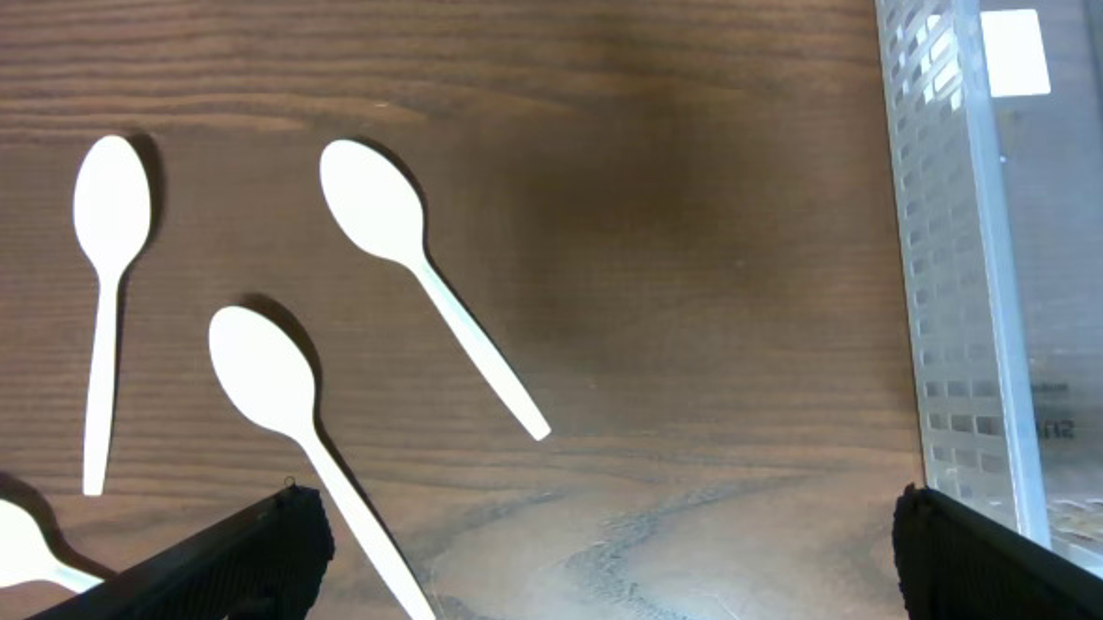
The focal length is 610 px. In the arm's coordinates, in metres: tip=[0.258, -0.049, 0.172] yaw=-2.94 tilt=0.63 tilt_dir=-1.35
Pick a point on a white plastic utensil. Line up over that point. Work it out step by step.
White plastic utensil: pixel (109, 185)
Where the gripper would land: (605, 450)
Gap right in the picture ≈ -0.245 m
Gap up in the picture ≈ 0.124 m
Picture right, in the arm's axes = (cos(yaw), sin(yaw)) = (cos(-2.94), sin(-2.94)) = (-0.980, -0.200)
Picture up, in the arm's axes = (-sin(yaw), cos(yaw)) = (0.200, -0.980)
Move = gap right × picture right + gap up × picture up = -0.245 × (-0.980, -0.200) + 0.124 × (0.200, -0.980) = (0.265, -0.073) m
Goal = tip + move = (0.258, -0.049) + (0.265, -0.073) = (0.523, -0.122) m
Distance to move = √(0.265² + (-0.073)²) = 0.275 m
Lined up to begin with (within 0.02 m)? 0.275 ≥ 0.02, so no
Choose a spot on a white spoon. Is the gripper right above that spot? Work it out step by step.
White spoon: pixel (371, 197)
Where the gripper would land: (605, 450)
Gap right in the picture ≈ -0.115 m
Gap up in the picture ≈ 0.118 m
Picture right, in the arm's axes = (cos(yaw), sin(yaw)) = (cos(-2.94), sin(-2.94)) = (-0.980, -0.200)
Picture up, in the arm's axes = (-sin(yaw), cos(yaw)) = (0.200, -0.980)
Move = gap right × picture right + gap up × picture up = -0.115 × (-0.980, -0.200) + 0.118 × (0.200, -0.980) = (0.136, -0.093) m
Goal = tip + move = (0.258, -0.049) + (0.136, -0.093) = (0.394, -0.142) m
Distance to move = √(0.136² + (-0.093)²) = 0.165 m
Lined up (within 0.02 m)? 0.165 ≥ 0.02, so no
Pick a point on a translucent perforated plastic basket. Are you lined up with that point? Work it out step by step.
Translucent perforated plastic basket: pixel (1040, 56)
Where the gripper would land: (605, 450)
Gap right in the picture ≈ 0.211 m
Gap up in the picture ≈ 0.191 m
Picture right, in the arm's axes = (cos(yaw), sin(yaw)) = (cos(-2.94), sin(-2.94)) = (-0.980, -0.200)
Picture up, in the arm's axes = (-sin(yaw), cos(yaw)) = (0.200, -0.980)
Move = gap right × picture right + gap up × picture up = 0.211 × (-0.980, -0.200) + 0.191 × (0.200, -0.980) = (-0.169, -0.229) m
Goal = tip + move = (0.258, -0.049) + (-0.169, -0.229) = (0.089, -0.278) m
Distance to move = √((-0.169)² + (-0.229)²) = 0.285 m
Lined up (within 0.02 m)? 0.285 ≥ 0.02, so no
